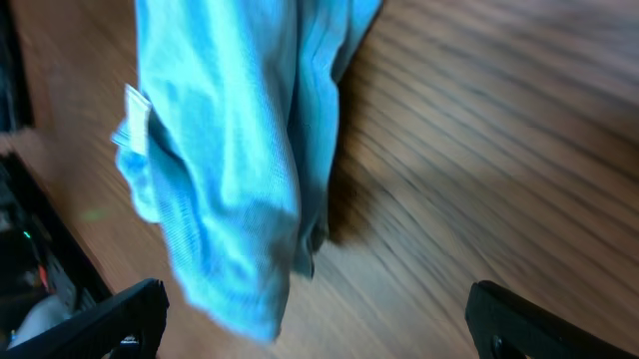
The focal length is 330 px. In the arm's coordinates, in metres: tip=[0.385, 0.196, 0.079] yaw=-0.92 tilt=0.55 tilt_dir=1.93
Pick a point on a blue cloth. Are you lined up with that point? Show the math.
Blue cloth: pixel (243, 59)
Spot straight below the gripper: (404, 205)
Offset right in the picture ≈ -0.056 m
Offset up in the picture ≈ 0.069 m
Picture right, in the arm's axes = (cos(yaw), sin(yaw)) = (cos(-0.92), sin(-0.92)) = (0.606, -0.796)
Picture up, in the arm's axes = (-sin(yaw), cos(yaw)) = (0.796, 0.606)
Move = offset right × picture right + offset up × picture up = -0.056 × (0.606, -0.796) + 0.069 × (0.796, 0.606) = (0.021, 0.086) m
New position = tip + move = (0.385, 0.196) + (0.021, 0.086) = (0.406, 0.282) m
Distance to move = √(0.021² + 0.086²) = 0.089 m
Lined up (within 0.02 m)? 0.089 ≥ 0.02, so no
